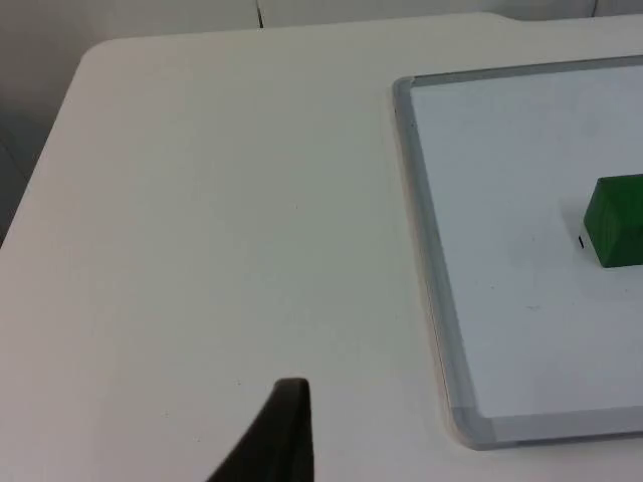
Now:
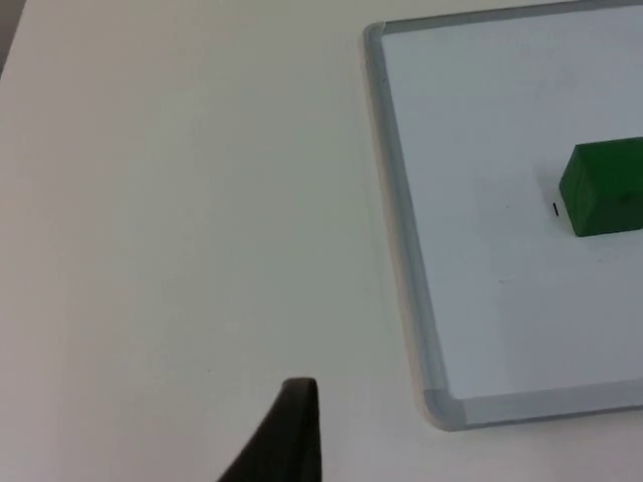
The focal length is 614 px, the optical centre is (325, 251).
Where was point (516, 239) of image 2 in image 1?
[543, 269]
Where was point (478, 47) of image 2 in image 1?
[502, 98]
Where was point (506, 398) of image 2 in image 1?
[536, 418]
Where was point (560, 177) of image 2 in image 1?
[584, 211]
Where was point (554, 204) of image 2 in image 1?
[579, 237]
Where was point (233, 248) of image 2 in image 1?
[266, 272]
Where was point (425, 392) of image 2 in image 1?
[453, 409]
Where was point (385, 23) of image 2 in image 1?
[413, 77]
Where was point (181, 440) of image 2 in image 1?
[210, 449]
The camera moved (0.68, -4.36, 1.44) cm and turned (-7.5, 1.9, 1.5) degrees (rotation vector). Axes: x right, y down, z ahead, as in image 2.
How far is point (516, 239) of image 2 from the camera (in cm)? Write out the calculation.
Match in image 1: (543, 269)
Lens distortion: small
Without the rotation = (543, 269) rotated by (7.5, -1.9, -1.5) degrees = (521, 183)
Parallax in y = 183 - 239 = -56 px
Pixels from centre = 183 - 251 = -68 px
Depth = (focal length * move down - pixels from centre * move ahead) / parallax = (614 * (-4.36) - (-68) * 1.44) / (-56) = (-2677.04 - (-97.92)) / (-56) = -2579.12 / (-56) = 46.1 cm
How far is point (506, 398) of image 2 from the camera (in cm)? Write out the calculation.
Match in image 1: (536, 418)
Lens distortion: small
Without the rotation = (536, 418) rotated by (7.5, -1.9, -1.5) degrees = (512, 328)
Parallax in y = 328 - 398 = -70 px
Pixels from centre = 328 - 251 = 77 px
Depth = (focal length * move down - pixels from centre * move ahead) / parallax = (614 * (-4.36) - 77 * 1.44) / (-70) = (-2677.04 - 110.88) / (-70) = -2787.92 / (-70) = 39.8 cm
